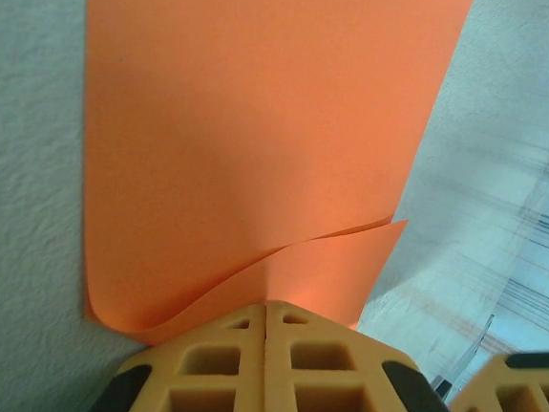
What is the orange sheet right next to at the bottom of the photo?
the gripper's fingers
Move the end effector until it points at the paper located at (263, 119) — how far in each direction, sideways and vertical? Use meters.
0.000 m to the right and 0.052 m up.
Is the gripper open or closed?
closed
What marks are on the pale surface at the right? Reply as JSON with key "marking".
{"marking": "dark streaks"}
